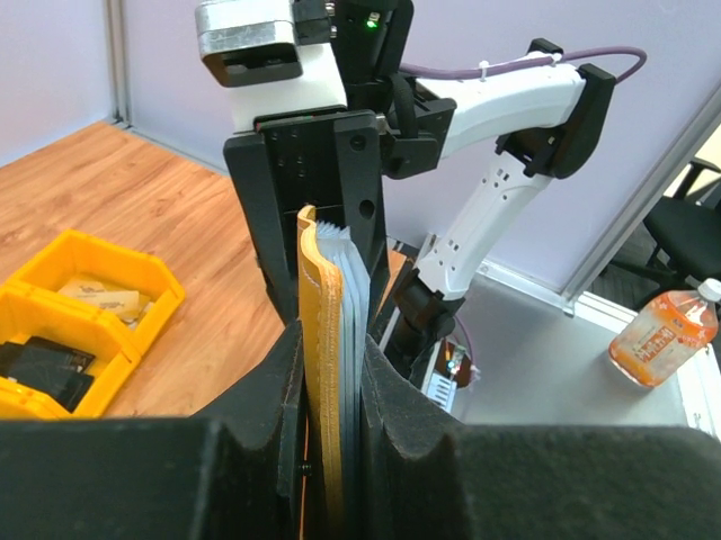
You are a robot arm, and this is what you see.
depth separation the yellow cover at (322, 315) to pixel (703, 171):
94 inches
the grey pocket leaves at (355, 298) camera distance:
4 inches
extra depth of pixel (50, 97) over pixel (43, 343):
11 inches
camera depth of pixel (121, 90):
40 inches
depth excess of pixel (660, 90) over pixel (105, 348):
5 inches
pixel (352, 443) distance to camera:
4 inches
